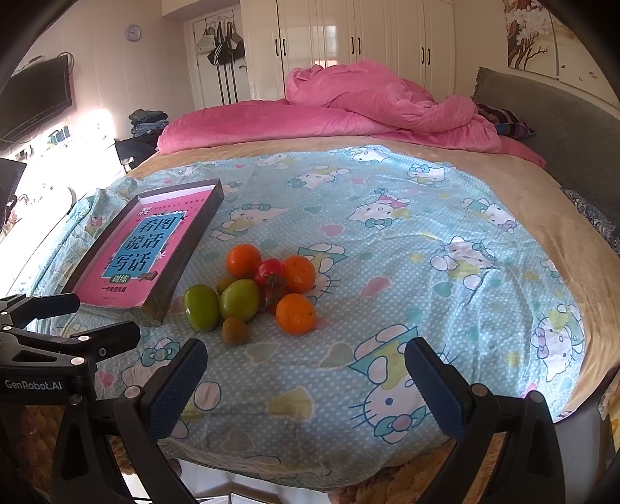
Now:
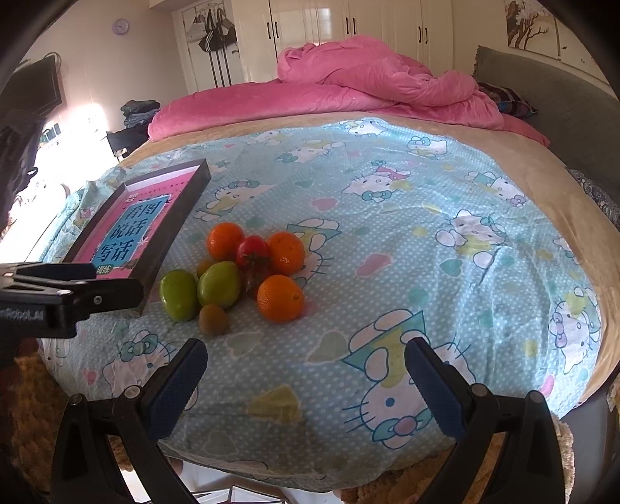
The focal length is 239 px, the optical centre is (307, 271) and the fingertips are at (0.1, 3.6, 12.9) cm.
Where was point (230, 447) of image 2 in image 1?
[248, 444]
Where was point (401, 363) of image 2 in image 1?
[399, 368]
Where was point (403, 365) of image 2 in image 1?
[402, 369]
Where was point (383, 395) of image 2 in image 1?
[383, 395]
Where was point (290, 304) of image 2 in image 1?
[305, 319]
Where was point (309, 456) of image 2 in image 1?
[318, 450]
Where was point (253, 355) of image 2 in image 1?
[271, 362]
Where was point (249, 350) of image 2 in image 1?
[268, 357]
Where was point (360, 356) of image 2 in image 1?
[364, 363]
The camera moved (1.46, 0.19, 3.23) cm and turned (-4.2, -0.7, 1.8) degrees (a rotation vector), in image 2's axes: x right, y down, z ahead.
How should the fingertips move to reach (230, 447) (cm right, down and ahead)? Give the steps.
Same point in image 1: (248, 444)
Lens distortion: too large to triangulate
Estimated depth ≈ 13.6 cm
Right of the camera ≈ -5.8 cm
Down from the camera ≈ 13.2 cm
Offset = (right, down, depth) − fingertips = (-5.8, 13.2, 13.6) − (0.1, 3.6, 12.9) = (-5.9, 9.6, 0.7) cm
Between the fingers? no
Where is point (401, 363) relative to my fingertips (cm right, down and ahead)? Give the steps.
Same point in image 1: (399, 368)
Lens distortion: too large to triangulate
Estimated depth ≈ 15.1 cm
Right of the camera ≈ 6.7 cm
Down from the camera ≈ 6.5 cm
Offset = (right, down, depth) − fingertips = (6.7, 6.5, 15.1) − (0.1, 3.6, 12.9) = (6.6, 2.9, 2.2) cm
Between the fingers? no
